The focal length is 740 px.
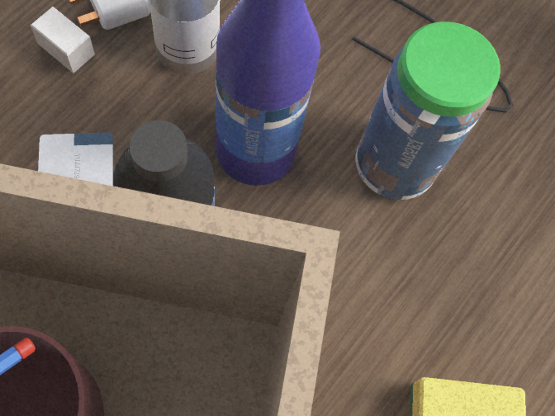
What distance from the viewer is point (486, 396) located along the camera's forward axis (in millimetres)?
475

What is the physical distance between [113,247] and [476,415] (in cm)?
25.0

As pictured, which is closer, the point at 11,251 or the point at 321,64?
the point at 11,251

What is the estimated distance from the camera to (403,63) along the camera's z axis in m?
0.424

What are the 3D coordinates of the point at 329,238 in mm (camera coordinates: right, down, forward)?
(25, 15, 352)

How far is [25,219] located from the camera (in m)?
0.383

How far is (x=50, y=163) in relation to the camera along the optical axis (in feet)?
1.758

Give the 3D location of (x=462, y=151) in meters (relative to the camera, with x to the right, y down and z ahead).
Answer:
(0.140, -0.043, 0.567)

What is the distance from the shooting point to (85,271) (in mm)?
464

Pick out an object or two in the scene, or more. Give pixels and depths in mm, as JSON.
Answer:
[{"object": "jar", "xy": [426, 108], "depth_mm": 426}, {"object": "block", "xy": [63, 40], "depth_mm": 544}, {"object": "mug", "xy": [17, 386], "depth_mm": 472}]

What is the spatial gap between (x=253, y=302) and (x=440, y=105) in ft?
0.529

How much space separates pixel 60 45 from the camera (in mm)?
542

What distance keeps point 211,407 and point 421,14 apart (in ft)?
1.153

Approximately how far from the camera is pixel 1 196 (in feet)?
1.163

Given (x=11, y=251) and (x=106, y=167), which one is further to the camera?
(x=106, y=167)

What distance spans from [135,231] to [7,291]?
0.586 feet

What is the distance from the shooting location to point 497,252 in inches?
21.25
